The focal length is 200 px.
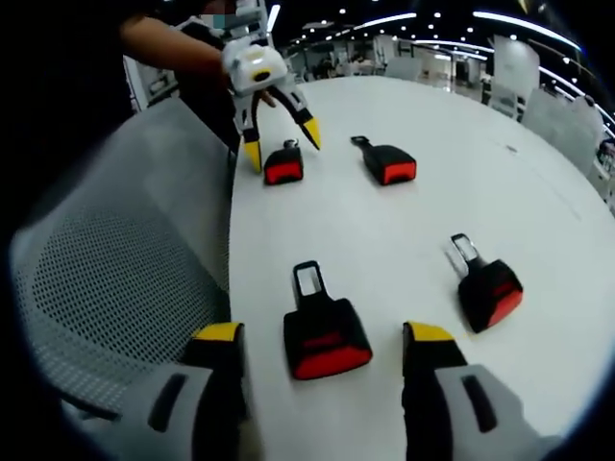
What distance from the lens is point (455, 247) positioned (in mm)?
146

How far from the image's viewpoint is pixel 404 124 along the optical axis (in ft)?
1.236

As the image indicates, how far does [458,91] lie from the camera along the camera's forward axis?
327.0 cm

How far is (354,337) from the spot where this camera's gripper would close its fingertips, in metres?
0.028

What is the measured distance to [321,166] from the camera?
0.926 ft

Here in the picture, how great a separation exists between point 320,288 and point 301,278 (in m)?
0.019

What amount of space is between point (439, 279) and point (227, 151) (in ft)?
1.372

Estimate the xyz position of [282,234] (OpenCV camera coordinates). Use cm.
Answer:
(-3.2, -0.1, 20.2)

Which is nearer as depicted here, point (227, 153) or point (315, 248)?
point (315, 248)

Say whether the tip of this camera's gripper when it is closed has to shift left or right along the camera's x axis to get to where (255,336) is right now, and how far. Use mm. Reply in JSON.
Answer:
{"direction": "left", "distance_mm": 49}

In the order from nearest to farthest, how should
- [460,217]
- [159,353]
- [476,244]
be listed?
[159,353] → [476,244] → [460,217]

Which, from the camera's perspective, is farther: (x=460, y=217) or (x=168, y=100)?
(x=168, y=100)

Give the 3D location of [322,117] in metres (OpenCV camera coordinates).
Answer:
(0.022, -0.306, 0.463)

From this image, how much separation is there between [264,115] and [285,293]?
2.148 feet

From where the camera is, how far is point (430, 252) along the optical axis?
0.160 m

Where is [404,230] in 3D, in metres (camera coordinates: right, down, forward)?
(0.086, -0.005, 0.181)

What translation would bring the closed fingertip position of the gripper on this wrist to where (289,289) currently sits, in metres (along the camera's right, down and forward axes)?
(-0.024, -0.018, 0.034)

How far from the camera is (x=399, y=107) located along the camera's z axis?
48.2cm

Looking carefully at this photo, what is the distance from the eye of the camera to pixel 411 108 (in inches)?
18.72

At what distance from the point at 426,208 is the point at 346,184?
0.100 meters

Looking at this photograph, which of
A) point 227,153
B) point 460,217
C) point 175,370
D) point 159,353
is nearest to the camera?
point 175,370

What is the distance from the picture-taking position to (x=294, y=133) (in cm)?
40.1

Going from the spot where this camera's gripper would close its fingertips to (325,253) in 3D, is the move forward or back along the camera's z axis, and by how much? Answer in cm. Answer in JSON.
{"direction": "forward", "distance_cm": 5.3}

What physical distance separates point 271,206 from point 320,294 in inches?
5.25

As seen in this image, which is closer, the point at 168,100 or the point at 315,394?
the point at 315,394

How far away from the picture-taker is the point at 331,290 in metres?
0.154

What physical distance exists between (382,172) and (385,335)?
0.172m
